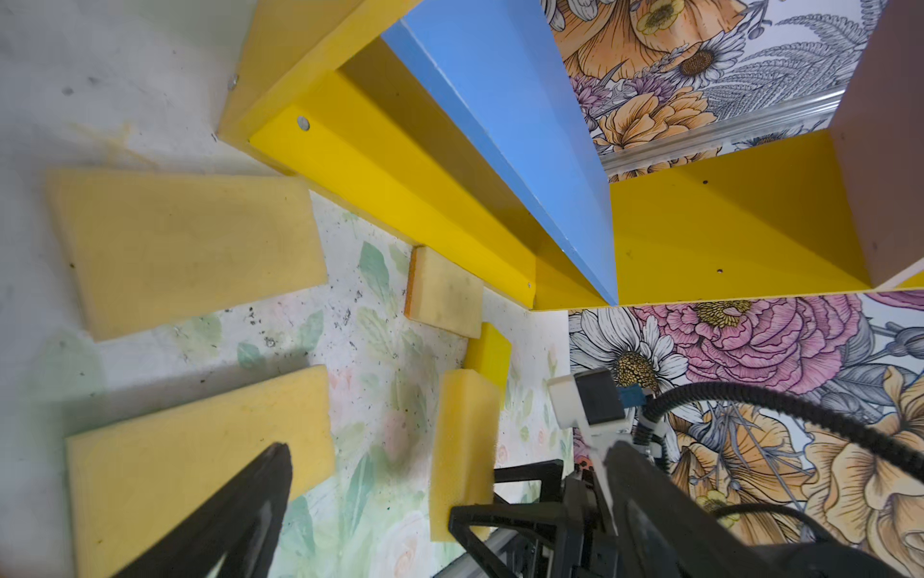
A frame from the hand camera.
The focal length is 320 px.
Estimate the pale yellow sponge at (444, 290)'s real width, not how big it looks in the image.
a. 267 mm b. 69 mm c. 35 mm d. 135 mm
b.
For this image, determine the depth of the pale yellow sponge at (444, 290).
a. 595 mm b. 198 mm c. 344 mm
c.
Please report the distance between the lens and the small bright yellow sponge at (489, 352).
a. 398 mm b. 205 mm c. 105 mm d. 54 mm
a.
